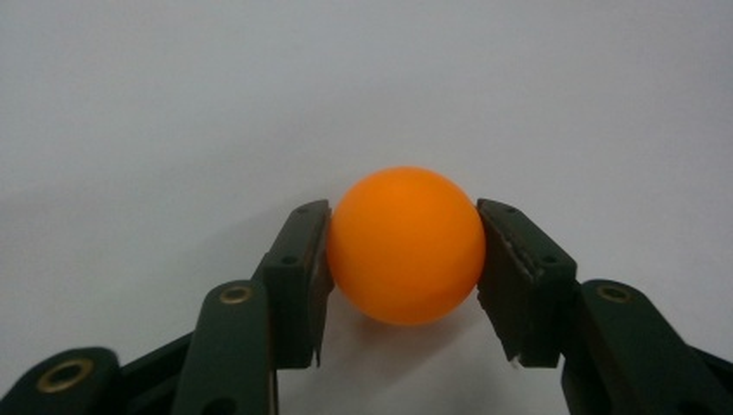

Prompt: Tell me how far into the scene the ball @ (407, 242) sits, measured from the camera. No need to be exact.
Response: 8 centimetres.

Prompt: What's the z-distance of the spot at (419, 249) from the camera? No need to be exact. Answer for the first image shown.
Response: 8 centimetres.

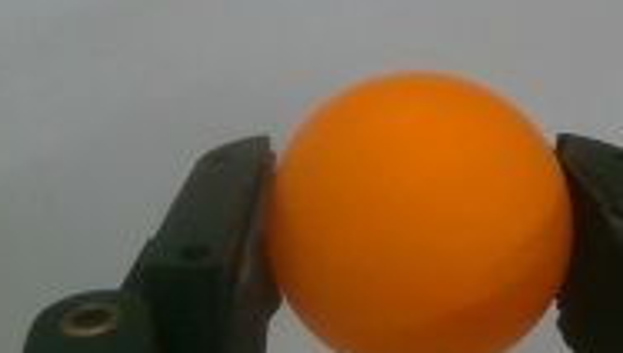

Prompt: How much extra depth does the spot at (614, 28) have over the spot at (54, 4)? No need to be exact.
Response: 4 centimetres.

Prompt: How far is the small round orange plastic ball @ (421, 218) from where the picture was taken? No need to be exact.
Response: 8 centimetres.

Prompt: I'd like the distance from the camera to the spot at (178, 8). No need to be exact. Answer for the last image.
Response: 23 centimetres.

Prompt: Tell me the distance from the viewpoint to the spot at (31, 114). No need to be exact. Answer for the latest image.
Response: 21 centimetres.

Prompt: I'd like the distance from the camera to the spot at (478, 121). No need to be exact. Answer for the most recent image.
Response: 8 centimetres.

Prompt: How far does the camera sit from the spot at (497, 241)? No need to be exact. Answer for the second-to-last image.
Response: 8 centimetres.

